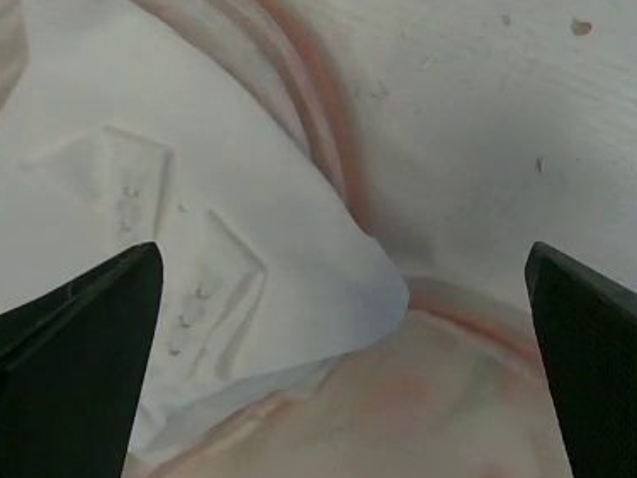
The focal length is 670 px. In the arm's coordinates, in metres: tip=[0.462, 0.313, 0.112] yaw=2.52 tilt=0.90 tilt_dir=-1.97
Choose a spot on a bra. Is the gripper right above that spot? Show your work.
Bra: at (128, 196)
Going straight down, the gripper lands at: (408, 203)
Error right in the image: about -0.094 m
Error up in the image: about 0.003 m
Image right, in the arm's axes = (cos(yaw), sin(yaw)) = (cos(2.52), sin(2.52)) = (-0.813, 0.582)
Image up, in the arm's axes = (-sin(yaw), cos(yaw)) = (-0.582, -0.813)
Move = error right * image right + error up * image up = -0.094 * (-0.813, 0.582) + 0.003 * (-0.582, -0.813) = (0.075, -0.057) m
Target = tip + move = (0.462, 0.313) + (0.075, -0.057) = (0.537, 0.256) m
Distance to move = sqrt(0.075^2 + (-0.057)^2) = 0.094 m
Lined up (within 0.02 m)? 0.094 >= 0.02, so no
